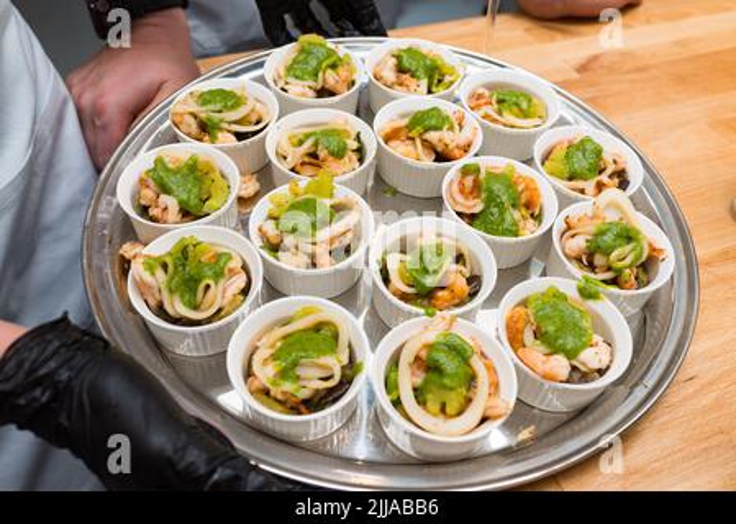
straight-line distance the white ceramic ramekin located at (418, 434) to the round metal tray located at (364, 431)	2 inches
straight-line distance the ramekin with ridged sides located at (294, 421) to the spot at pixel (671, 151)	15 inches
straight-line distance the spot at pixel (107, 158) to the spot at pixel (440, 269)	10 inches
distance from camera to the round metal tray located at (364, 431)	22 inches
